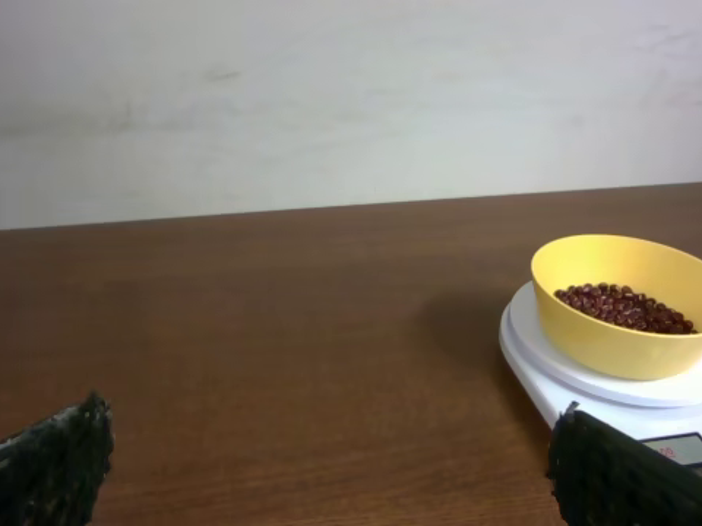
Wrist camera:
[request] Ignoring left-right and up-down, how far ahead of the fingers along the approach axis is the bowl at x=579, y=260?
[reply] Approximately 25.3 centimeters.
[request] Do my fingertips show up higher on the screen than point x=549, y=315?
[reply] No.
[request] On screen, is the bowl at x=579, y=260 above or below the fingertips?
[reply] Above.
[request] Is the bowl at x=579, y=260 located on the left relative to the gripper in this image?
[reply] no
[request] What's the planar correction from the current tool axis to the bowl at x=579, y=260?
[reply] Right 18.3 centimeters, down 8.3 centimeters.
